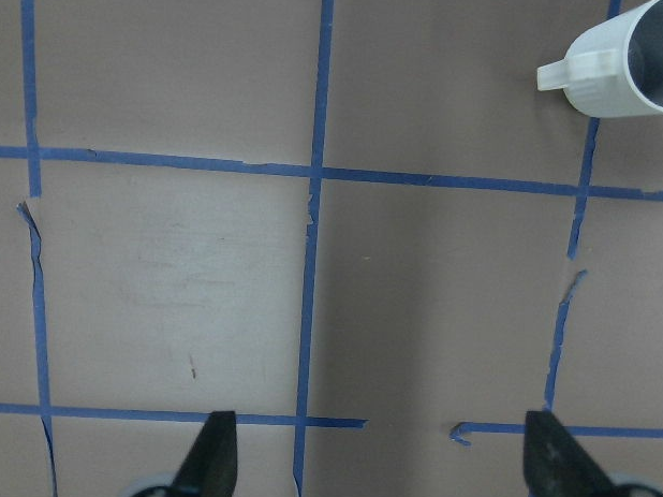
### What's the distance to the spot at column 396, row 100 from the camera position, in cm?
That's 42.6 centimetres.

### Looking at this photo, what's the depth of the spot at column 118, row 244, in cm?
I'd say 44.4 centimetres.

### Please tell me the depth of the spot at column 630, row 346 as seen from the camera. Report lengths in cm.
47.7 centimetres, roughly.

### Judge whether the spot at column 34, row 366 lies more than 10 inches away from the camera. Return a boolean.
true

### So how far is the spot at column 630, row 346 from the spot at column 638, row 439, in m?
The distance is about 0.103 metres.

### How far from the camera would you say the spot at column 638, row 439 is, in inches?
About 19.6 inches.

